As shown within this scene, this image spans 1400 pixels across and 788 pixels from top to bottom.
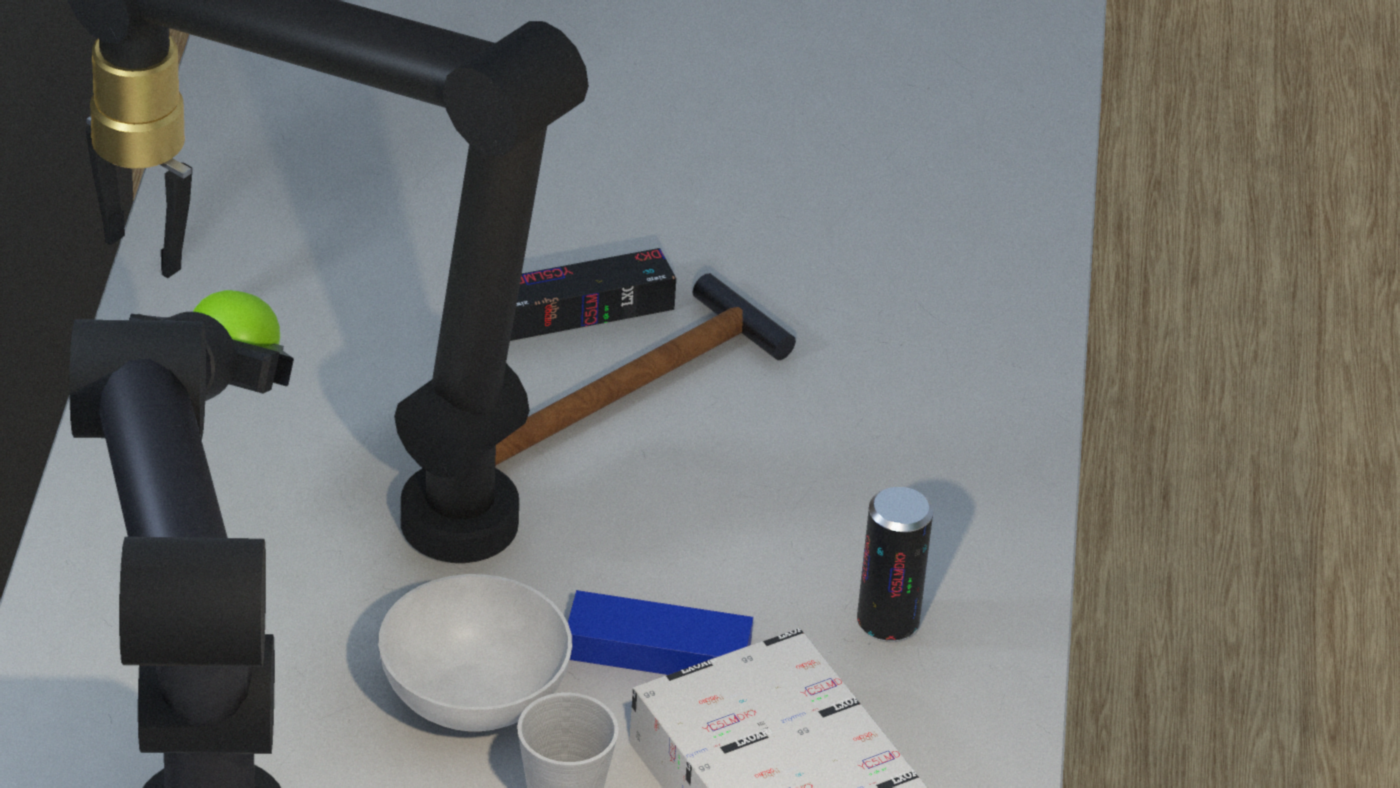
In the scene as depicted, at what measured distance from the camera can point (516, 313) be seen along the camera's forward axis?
12.424 feet

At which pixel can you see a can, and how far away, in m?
(894, 563), 3.479 m

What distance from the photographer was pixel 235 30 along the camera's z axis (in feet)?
11.24

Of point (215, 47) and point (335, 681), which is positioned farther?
point (215, 47)

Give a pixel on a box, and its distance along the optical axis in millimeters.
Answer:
(593, 293), 3804 millimeters

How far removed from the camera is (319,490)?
364.5 centimetres

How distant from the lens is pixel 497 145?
3258 mm

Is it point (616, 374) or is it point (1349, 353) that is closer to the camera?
point (616, 374)

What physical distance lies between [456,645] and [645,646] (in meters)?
0.16

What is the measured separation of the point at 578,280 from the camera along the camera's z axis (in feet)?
12.52

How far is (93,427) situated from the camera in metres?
3.26

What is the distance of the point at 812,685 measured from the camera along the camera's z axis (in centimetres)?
340.8

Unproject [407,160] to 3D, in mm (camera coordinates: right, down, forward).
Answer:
(-275, -220, 3995)

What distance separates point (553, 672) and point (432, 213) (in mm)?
636

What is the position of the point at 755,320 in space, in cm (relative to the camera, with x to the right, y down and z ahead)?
(5.0, -6.6, 380.8)

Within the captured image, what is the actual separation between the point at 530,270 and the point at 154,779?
29.23 inches

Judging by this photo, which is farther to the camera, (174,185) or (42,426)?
(42,426)

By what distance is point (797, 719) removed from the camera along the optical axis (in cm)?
337.8

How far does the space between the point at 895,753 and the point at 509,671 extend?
342 millimetres
